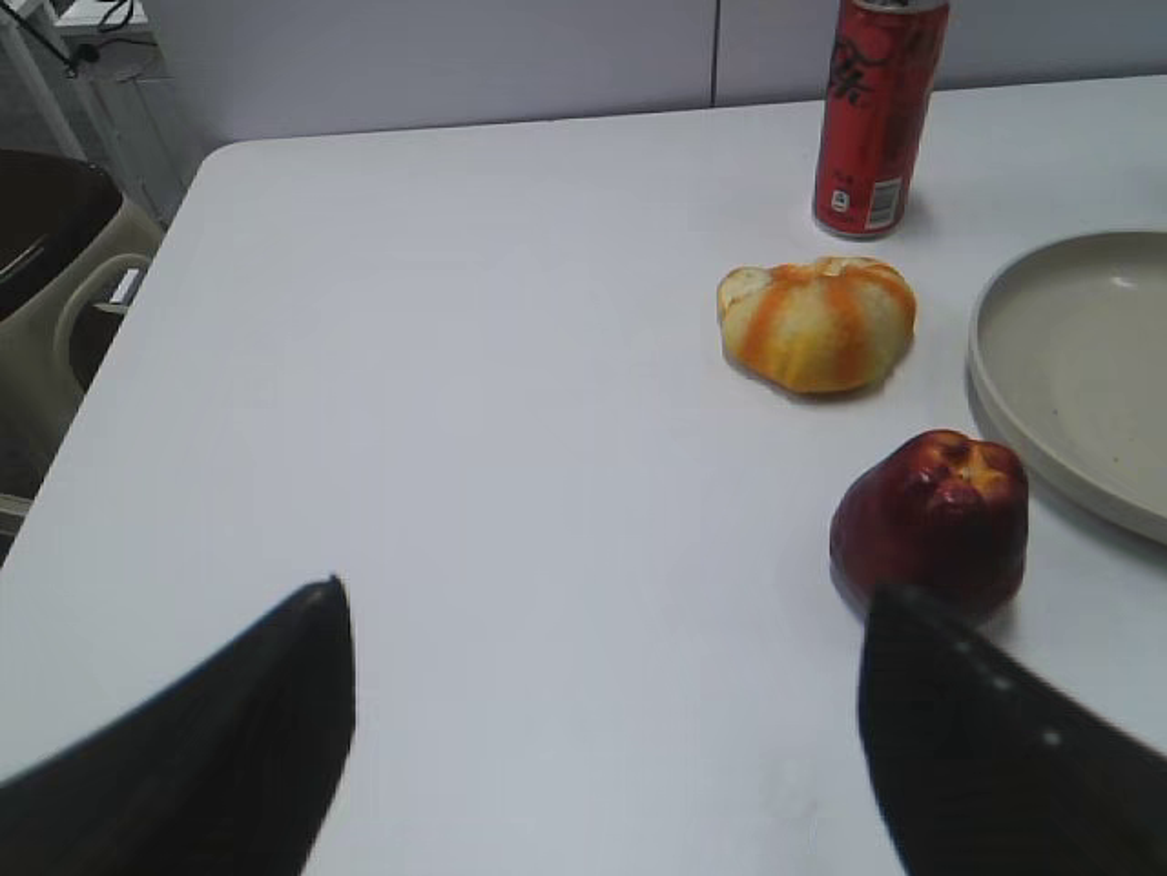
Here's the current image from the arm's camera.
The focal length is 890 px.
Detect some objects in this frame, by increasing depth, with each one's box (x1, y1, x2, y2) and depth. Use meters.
dark red apple: [830, 431, 1028, 622]; 0.326 m
yellow bread roll: [718, 257, 915, 392]; 0.433 m
gray plate: [968, 232, 1167, 542]; 0.459 m
red soda can: [813, 0, 950, 239]; 0.474 m
beige and black chair: [0, 150, 162, 533]; 0.926 m

